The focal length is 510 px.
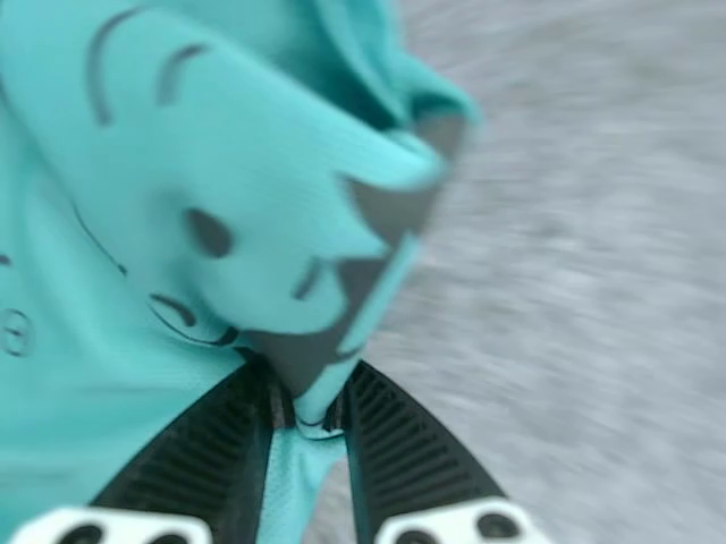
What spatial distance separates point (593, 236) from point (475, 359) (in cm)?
4.7

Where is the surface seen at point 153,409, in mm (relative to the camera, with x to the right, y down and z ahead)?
(-52, 37, 135)

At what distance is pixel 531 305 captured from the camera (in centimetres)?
14.5

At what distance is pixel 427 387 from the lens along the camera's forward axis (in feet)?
0.489

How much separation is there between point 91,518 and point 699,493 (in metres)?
0.156

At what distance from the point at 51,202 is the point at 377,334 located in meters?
0.093

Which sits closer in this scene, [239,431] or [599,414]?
[239,431]

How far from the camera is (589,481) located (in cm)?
14.8

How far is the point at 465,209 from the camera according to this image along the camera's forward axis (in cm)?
14.4

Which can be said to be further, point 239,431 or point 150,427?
point 150,427

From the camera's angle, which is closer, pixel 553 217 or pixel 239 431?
pixel 239 431

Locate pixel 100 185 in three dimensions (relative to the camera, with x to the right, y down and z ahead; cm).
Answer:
(-6.1, -1.9, 12.4)

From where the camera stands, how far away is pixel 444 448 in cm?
9.2

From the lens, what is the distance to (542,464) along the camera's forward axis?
149 millimetres

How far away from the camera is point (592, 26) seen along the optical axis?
138 mm

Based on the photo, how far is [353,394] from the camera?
109 millimetres

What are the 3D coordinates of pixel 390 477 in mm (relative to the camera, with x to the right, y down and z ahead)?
(6, 36, 87)

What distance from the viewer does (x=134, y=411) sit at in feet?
0.445

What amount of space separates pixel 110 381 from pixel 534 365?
116 millimetres

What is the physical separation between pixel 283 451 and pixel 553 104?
0.378 ft

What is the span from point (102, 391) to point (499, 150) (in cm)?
12.5
